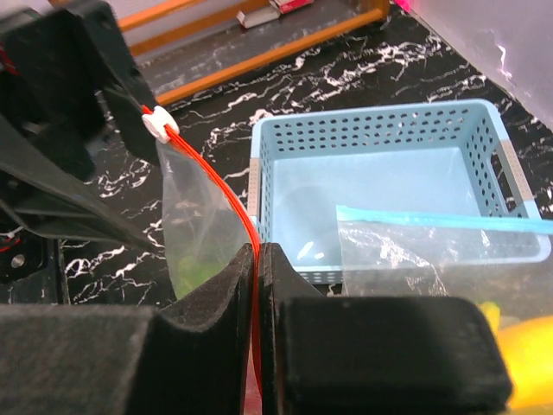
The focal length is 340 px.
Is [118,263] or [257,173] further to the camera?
[118,263]

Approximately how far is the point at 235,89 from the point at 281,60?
103 mm

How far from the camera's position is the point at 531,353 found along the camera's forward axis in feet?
0.94

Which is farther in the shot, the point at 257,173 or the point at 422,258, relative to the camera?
the point at 257,173

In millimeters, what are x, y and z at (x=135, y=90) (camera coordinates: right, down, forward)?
(-87, -74, 207)

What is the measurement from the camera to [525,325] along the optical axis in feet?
0.98

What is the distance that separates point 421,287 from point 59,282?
46.3 cm

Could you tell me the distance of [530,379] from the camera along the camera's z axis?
283mm

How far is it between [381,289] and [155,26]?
2.094ft

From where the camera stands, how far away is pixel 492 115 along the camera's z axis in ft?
1.30

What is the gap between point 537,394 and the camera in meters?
0.28

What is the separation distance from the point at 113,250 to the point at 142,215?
0.204ft

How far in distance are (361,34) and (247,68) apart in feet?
0.73

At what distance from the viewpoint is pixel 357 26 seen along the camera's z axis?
0.61m

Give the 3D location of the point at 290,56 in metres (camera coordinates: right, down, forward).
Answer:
(0.025, -0.281, 0.618)

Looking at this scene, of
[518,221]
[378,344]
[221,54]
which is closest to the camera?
[378,344]

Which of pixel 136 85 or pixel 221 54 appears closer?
pixel 136 85

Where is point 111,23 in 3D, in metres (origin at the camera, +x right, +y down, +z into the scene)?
(-0.094, -0.107, 0.192)

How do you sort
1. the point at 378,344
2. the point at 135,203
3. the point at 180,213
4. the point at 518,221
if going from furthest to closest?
the point at 135,203, the point at 518,221, the point at 180,213, the point at 378,344

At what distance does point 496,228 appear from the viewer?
322 millimetres

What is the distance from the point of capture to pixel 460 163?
18.31 inches

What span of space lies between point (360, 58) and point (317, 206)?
304 mm

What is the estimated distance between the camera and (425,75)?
552 millimetres
